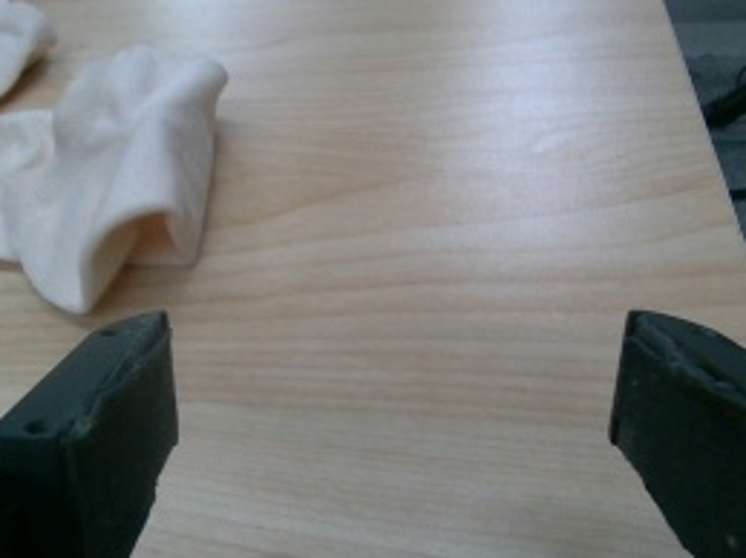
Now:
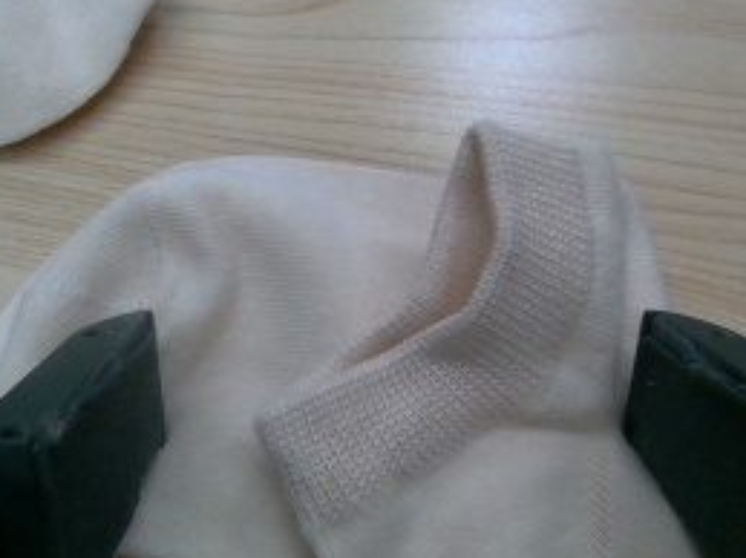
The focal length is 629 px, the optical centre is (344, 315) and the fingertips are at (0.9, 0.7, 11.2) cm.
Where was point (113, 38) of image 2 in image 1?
[10, 70]
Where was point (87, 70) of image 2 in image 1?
out of view
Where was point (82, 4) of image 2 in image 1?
out of view
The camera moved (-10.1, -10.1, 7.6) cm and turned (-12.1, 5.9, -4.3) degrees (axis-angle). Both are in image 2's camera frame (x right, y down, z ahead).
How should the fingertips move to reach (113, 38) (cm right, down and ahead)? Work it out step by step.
Same point in image 1: (10, 70)
Lens distortion: small
Without the rotation = (10, 70) rotated by (12.1, -5.9, 4.3) degrees = (-99, -157)
Disparity in x = -99 - 113 = -212 px
Pixels from centre = -99 - 344 = -443 px
Depth = (focal length × move right - pixels from centre × move ahead) / disparity = (629 × (-10.1) - (-443) × 7.6) / (-212) = (-6352.9 - (-3366.8)) / (-212) = -2986.1 / (-212) = 14.1 cm
Right of the camera = (x - centre x) × depth / focal length = (113 - 344) × 14.1 / 629 = -5.2 cm
Down from the camera = (y - centre y) × depth / focal length = (38 - 315) × 14.1 / 629 = -6.2 cm
Offset = (right, down, depth) - fingertips = (-5.2, -6.2, 14.1) - (0.9, 0.7, 11.2) = (-6.1, -6.9, 2.9) cm
Between the fingers? no
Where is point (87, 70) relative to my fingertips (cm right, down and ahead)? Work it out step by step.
Same point in image 1: out of view, so can't triangulate
Depth ≈ 13.5 cm
Right of the camera = (x - centre x) × depth / focal length = (87 - 344) × 13.5 / 629 = -5.5 cm
Down from the camera = (y - centre y) × depth / focal length = (70 - 315) × 13.5 / 629 = -5.3 cm
Offset = (right, down, depth) - fingertips = (-5.5, -5.3, 13.5) - (0.9, 0.7, 11.2) = (-6.4, -6.0, 2.3) cm
Between the fingers? no
